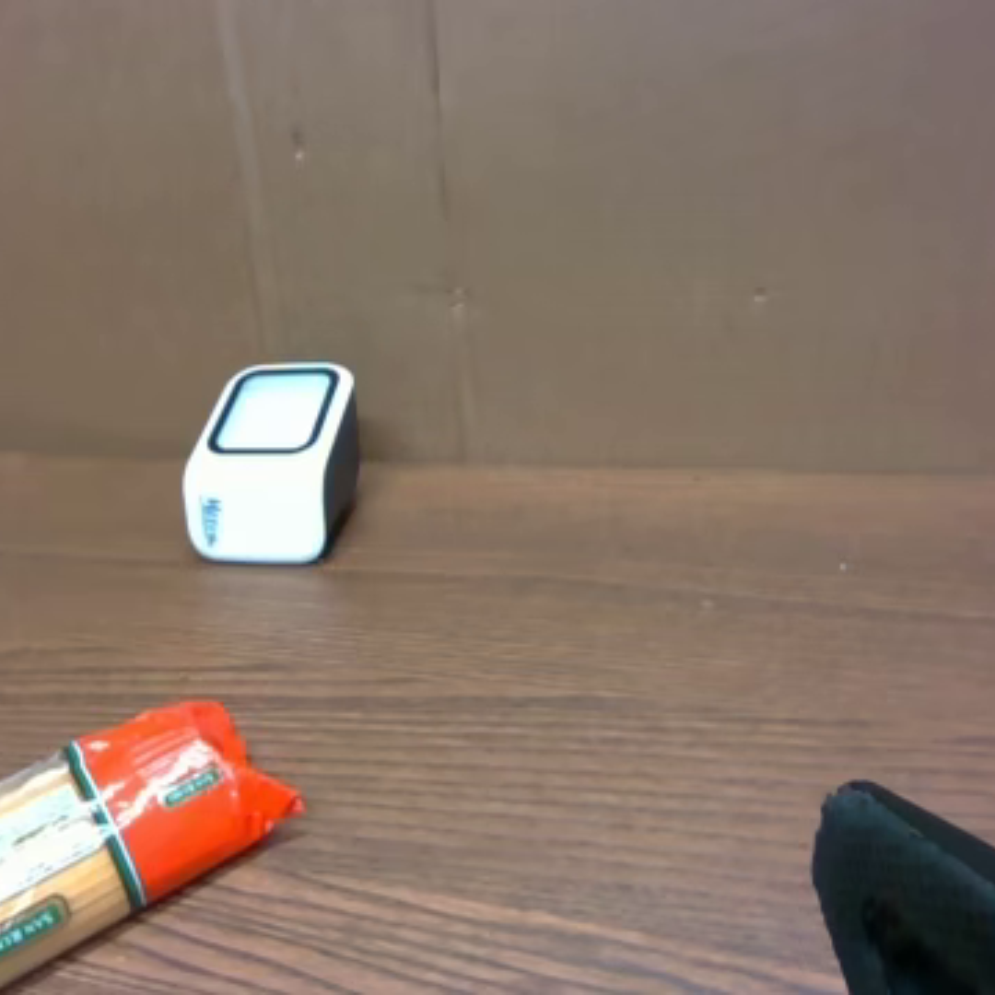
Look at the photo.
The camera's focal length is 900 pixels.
Because of the white barcode scanner, which side of the frame is the risky lane, left or right? Return JSON.
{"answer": "left"}
Splitting the image down the middle, would the right piece hold less or more of the white barcode scanner than the left piece? Return JSON.
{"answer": "less"}
